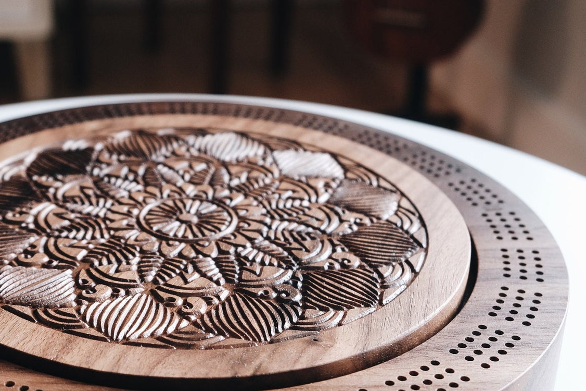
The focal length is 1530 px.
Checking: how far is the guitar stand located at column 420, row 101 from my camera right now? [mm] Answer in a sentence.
In this image, the depth of the guitar stand located at column 420, row 101 is roughly 2245 mm.
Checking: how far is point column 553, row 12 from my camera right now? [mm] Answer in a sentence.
In this image, the depth of point column 553, row 12 is roughly 2171 mm.
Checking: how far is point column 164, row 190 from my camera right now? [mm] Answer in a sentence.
In this image, the depth of point column 164, row 190 is roughly 1305 mm.
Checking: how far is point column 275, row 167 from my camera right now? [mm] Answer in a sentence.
In this image, the depth of point column 275, row 167 is roughly 1336 mm.
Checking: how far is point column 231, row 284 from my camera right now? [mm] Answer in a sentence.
In this image, the depth of point column 231, row 284 is roughly 1210 mm.
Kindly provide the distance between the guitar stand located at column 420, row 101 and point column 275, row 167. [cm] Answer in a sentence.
The segment joining the guitar stand located at column 420, row 101 and point column 275, row 167 has a length of 94.7 cm.
